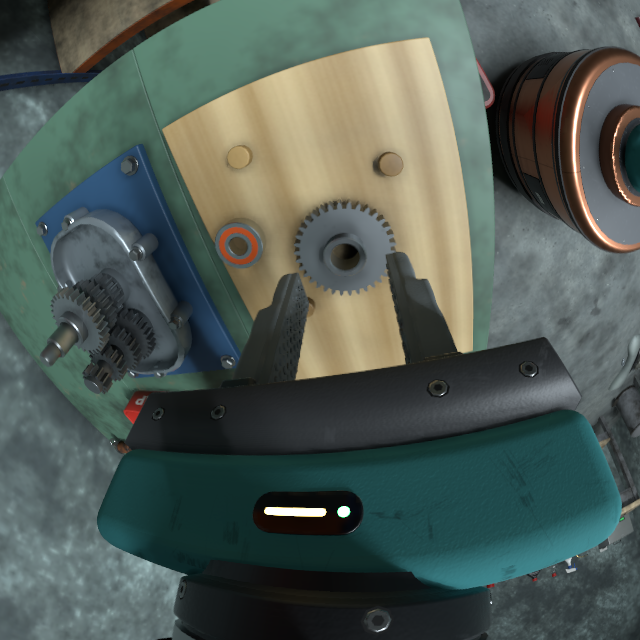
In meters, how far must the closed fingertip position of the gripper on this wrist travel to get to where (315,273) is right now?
0.04

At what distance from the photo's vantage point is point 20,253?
0.682 ft

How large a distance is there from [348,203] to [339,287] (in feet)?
0.18

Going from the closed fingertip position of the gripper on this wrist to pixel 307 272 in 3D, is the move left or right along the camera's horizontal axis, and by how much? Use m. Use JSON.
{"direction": "left", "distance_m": 0.021}

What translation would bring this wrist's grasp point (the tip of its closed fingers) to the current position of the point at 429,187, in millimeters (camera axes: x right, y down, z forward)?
(51, -58, 7)

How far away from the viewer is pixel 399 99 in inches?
5.07

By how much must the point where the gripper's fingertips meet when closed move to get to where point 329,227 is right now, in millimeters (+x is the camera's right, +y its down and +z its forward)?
(-7, -34, 19)

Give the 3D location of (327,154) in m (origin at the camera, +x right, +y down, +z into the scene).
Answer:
(0.004, -0.093, 0.152)

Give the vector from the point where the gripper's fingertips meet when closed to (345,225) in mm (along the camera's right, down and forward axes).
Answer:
(2, -34, 18)

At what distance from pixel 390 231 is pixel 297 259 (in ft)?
0.20

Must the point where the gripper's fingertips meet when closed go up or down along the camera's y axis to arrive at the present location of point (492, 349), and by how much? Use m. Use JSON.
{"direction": "down", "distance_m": 0.027}

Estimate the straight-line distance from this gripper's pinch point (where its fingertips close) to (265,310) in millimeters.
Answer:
47

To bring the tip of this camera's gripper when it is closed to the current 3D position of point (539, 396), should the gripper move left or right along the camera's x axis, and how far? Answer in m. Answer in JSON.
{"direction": "right", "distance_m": 0.030}

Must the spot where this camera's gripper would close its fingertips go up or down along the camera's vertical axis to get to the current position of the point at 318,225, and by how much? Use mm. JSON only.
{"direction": "up", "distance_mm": 35}

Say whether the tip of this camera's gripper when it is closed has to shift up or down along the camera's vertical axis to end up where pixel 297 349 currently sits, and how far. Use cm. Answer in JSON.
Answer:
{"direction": "down", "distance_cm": 3.3}

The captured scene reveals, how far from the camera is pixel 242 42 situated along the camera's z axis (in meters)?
0.12

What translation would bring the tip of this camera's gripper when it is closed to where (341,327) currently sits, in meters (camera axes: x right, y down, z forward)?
(0.003, 0.026, 0.075)

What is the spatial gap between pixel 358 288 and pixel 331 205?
0.06 m

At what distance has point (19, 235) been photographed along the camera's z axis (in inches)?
7.67

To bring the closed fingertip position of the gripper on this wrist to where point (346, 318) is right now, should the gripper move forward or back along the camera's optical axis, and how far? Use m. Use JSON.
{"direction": "forward", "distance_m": 0.069}
